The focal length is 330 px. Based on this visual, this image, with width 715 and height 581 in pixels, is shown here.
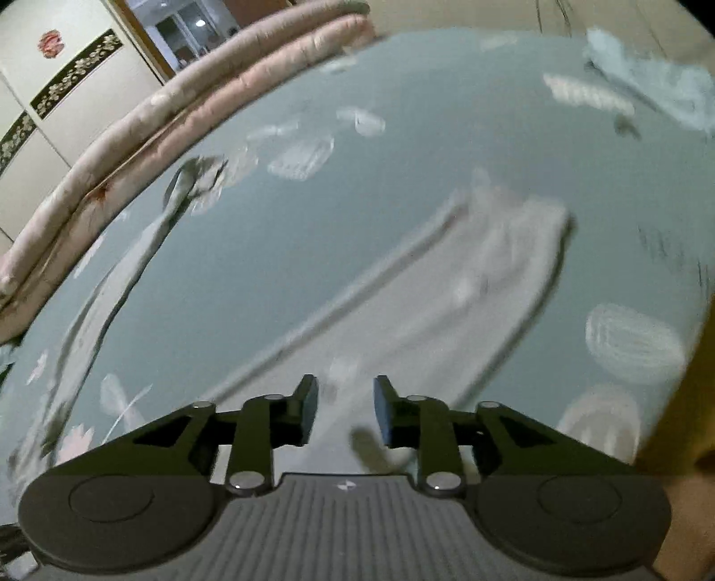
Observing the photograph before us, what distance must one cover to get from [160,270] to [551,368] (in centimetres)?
45.8

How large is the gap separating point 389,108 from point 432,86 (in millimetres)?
87

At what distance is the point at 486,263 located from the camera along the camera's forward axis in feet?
0.727

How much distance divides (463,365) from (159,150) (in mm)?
871

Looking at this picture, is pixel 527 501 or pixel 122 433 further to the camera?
pixel 122 433

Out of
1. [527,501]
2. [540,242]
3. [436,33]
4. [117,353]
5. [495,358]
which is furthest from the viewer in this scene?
[436,33]

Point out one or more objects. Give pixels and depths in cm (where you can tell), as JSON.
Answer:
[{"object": "rolled pink quilt", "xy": [179, 116], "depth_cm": 69.0}, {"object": "light blue cloth", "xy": [648, 85]}]

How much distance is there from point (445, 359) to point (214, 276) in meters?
0.257

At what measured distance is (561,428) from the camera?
0.481 feet

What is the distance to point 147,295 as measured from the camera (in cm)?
39.0

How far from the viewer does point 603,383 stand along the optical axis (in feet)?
0.482

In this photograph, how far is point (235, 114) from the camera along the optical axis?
730 mm

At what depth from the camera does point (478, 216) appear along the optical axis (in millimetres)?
245

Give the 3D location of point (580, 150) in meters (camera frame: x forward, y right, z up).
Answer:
(0.241, 0.232, 0.155)

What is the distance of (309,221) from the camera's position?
32.4 centimetres

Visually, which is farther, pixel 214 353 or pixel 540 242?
pixel 214 353

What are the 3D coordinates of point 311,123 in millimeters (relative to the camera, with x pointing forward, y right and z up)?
(469, -52, 291)

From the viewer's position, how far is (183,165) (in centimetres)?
49.9
